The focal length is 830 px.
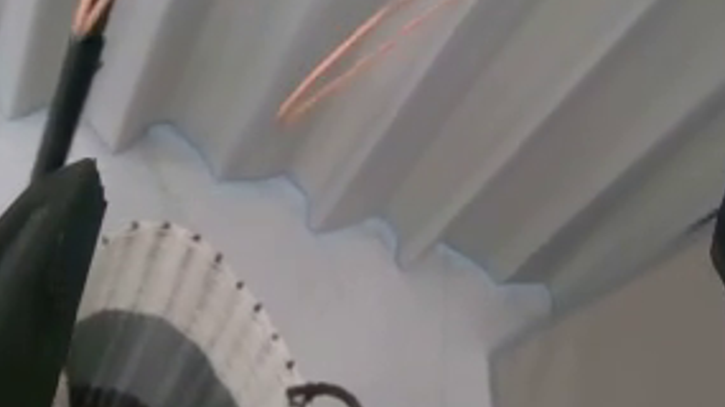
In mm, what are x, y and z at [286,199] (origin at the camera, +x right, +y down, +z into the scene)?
(-152, -8, 1620)

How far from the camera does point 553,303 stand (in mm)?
1773

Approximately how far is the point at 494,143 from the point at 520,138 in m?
0.048

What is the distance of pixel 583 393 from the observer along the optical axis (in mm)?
1414

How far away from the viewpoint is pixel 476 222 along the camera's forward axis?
1663 mm

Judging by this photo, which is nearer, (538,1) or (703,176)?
(538,1)

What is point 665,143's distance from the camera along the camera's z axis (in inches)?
57.15

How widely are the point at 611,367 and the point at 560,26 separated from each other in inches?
22.44

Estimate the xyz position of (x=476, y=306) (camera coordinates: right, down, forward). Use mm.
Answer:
(236, 214, 1713)

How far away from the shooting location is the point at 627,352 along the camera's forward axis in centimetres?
137.0

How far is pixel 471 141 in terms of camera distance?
1473 mm

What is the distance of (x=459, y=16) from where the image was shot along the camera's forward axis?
4.131 ft

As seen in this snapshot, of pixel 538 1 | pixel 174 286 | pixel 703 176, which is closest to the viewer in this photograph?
pixel 174 286

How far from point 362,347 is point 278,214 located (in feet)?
0.989

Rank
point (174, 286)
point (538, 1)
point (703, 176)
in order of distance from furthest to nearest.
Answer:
1. point (703, 176)
2. point (538, 1)
3. point (174, 286)

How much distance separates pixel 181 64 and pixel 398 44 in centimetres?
36.8

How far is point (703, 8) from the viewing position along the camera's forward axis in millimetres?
1242

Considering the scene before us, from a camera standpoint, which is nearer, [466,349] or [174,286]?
[174,286]

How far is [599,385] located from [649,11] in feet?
2.023

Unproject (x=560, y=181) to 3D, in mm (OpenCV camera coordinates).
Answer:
(369, -41, 1546)

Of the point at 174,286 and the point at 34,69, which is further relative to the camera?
the point at 34,69

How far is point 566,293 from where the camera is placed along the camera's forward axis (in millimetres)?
1757

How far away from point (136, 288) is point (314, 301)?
0.591 metres
